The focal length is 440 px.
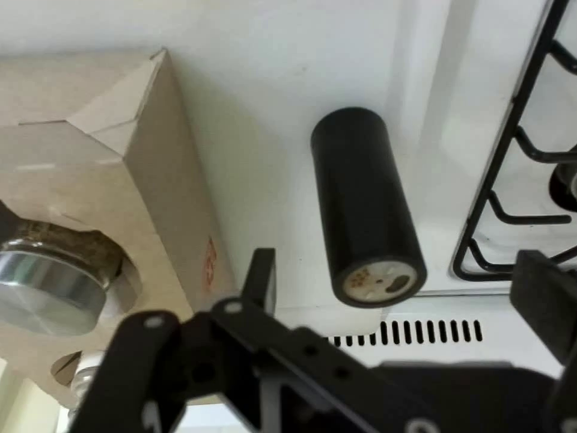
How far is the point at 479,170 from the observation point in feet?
0.982

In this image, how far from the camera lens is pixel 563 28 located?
9.22 inches

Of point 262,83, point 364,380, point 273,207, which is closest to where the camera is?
point 364,380

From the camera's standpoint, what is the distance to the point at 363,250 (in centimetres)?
16.5

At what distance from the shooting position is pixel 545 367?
1.260 ft

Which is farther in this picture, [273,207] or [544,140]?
[544,140]

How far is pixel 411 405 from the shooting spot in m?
0.072

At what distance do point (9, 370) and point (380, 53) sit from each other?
506 mm

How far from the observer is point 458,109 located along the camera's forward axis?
262 mm

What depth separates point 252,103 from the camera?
21.4 cm

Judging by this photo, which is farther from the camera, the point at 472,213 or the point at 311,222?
the point at 472,213

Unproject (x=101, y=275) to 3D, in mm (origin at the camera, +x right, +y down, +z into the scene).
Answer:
(-73, 23, 177)

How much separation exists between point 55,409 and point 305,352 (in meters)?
0.482

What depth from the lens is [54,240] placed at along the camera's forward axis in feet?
0.554

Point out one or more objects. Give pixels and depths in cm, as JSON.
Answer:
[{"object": "black bottle", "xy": [363, 204], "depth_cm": 17.7}]

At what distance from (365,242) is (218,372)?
0.076 meters

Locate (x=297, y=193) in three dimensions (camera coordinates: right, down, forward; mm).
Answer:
(5, -13, 260)

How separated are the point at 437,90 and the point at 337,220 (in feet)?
0.406
